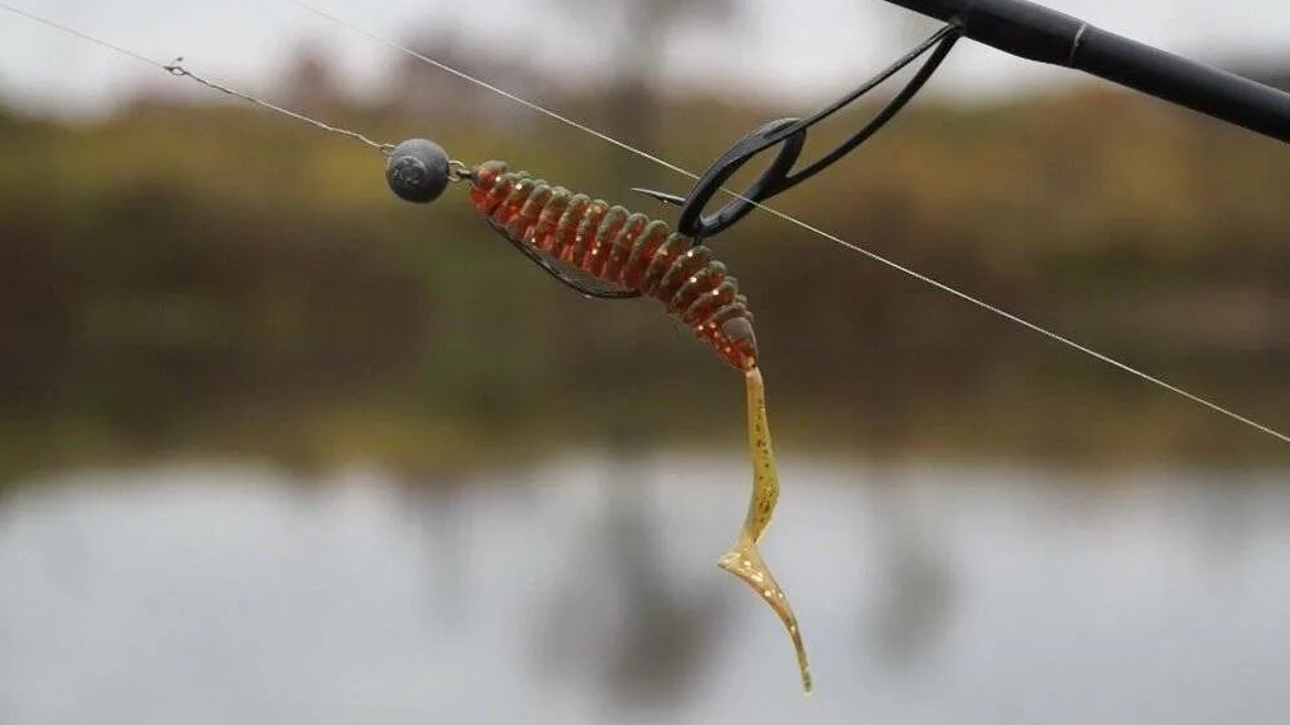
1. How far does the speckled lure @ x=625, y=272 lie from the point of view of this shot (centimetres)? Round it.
19 centimetres.
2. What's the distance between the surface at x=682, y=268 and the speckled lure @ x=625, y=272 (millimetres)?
6 millimetres.
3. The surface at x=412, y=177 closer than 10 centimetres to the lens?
No.
